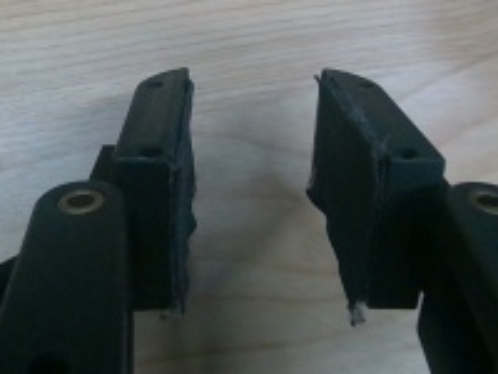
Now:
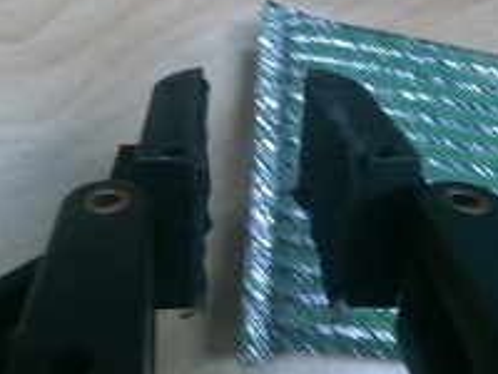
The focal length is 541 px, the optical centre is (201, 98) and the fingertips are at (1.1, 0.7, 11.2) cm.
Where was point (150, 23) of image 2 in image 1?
[473, 156]
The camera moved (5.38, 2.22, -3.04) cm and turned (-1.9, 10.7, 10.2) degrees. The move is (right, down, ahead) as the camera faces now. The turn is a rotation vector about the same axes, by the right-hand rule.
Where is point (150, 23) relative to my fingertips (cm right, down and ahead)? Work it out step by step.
Same point in image 1: (473, 156)
Lens distortion: small
Corrected for the turn = (473, 156) rotated by (1.9, -10.7, -10.2) degrees = (360, 98)
Parallax in x = 360 - 150 = 210 px
Pixels from centre = 360 - 201 = 159 px
Depth = (focal length · move right - pixels from centre · move ahead) / parallax = (541 · 5.38 - 159 · (-3.04)) / 210 = (2910.58 - (-483.36)) / 210 = 3393.94 / 210 = 16.2 cm
Right of the camera = (x - centre x) · depth / focal length = (150 - 201) · 16.2 / 541 = -1.5 cm
Down from the camera = (y - centre y) · depth / focal length = (23 - 98) · 16.2 / 541 = -2.2 cm
Offset = (right, down, depth) - fingertips = (-1.5, -2.2, 16.2) - (1.1, 0.7, 11.2) = (-2.6, -2.9, 5.0) cm
Between the fingers? no
